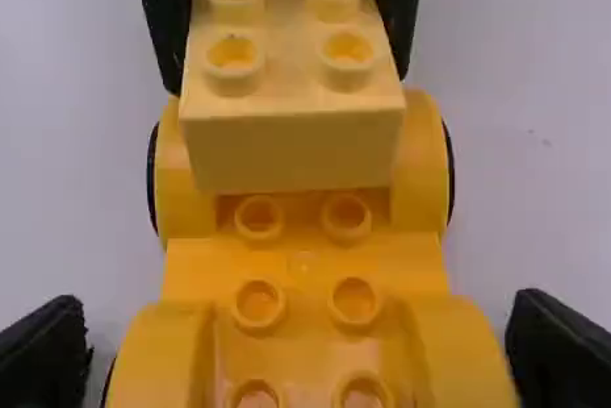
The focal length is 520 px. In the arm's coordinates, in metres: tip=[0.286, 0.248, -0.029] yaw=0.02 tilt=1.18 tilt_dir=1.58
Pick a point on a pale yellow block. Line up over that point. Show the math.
Pale yellow block: at (292, 100)
Spot straight below the gripper: (299, 321)
Error right in the picture: about -0.001 m
Error up in the picture: about 0.015 m
Picture right, in the arm's axes = (cos(yaw), sin(yaw)) = (cos(0.02), sin(0.02)) = (1.000, 0.020)
Picture up, in the arm's axes = (-sin(yaw), cos(yaw)) = (-0.020, 1.000)
Move = error right * picture right + error up * picture up = -0.001 * (1.000, 0.020) + 0.015 * (-0.020, 1.000) = (-0.001, 0.015) m
Target = tip + move = (0.286, 0.248) + (-0.001, 0.015) = (0.285, 0.263) m
Length of the move = sqrt((-0.001)^2 + 0.015^2) = 0.015 m
Lined up before the move (within 0.02 m)? 0.015 < 0.02, so yes
